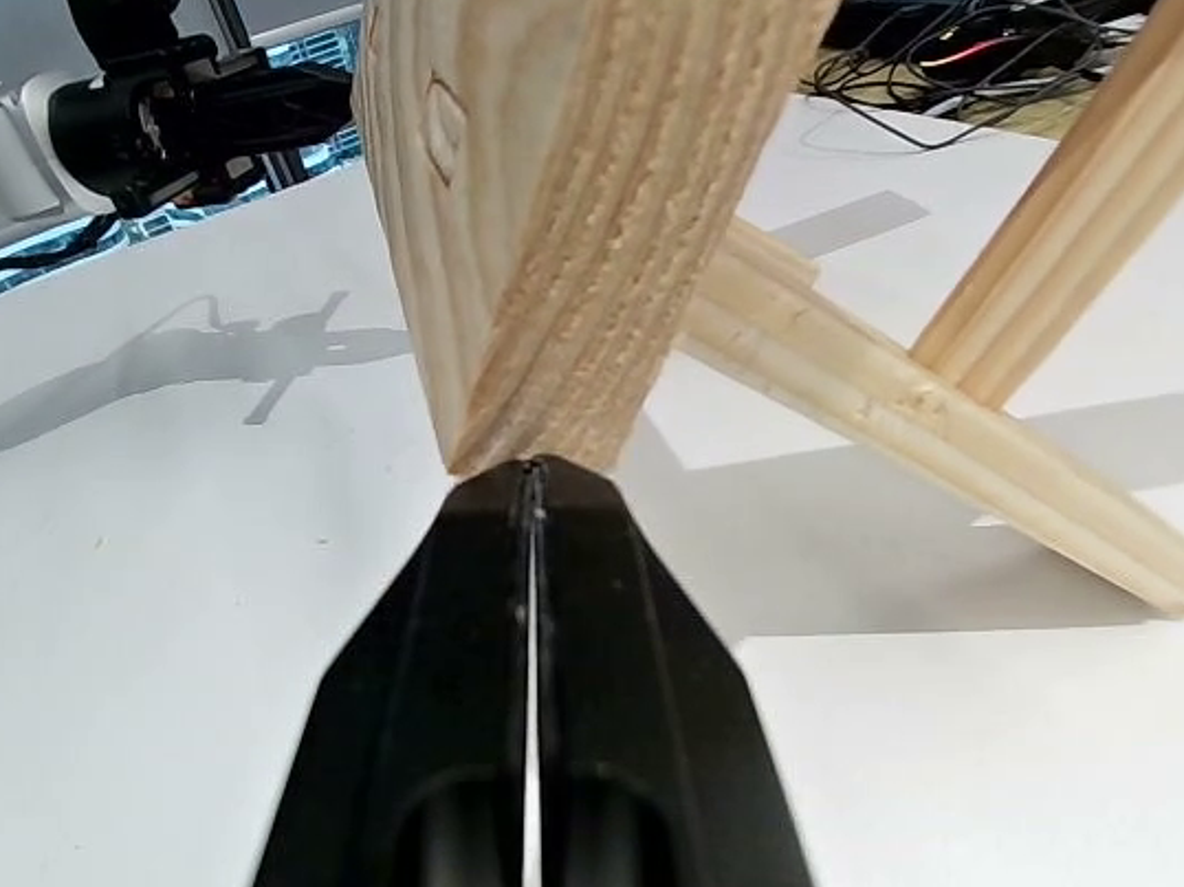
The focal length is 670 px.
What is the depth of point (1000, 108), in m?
0.47
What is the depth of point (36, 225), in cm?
31.3
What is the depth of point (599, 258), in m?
0.09
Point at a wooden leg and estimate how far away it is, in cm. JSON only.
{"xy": [1156, 124], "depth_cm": 12.2}
